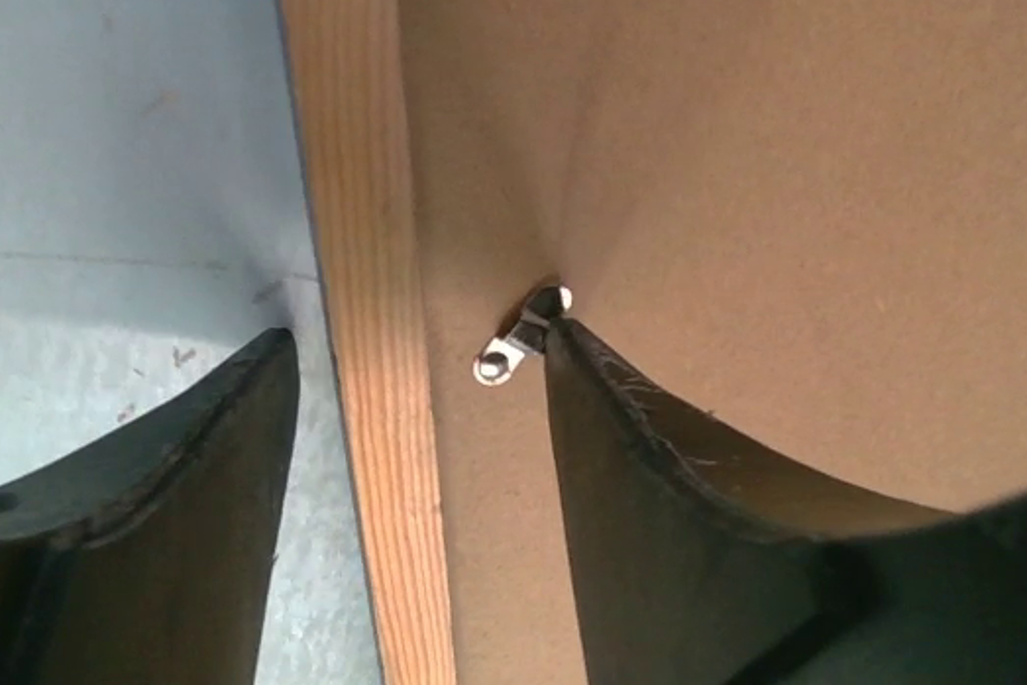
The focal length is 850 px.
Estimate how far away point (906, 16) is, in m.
0.14
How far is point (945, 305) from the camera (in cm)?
17.7
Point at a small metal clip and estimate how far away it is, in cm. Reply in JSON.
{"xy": [523, 336], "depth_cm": 15.8}
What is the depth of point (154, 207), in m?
0.13
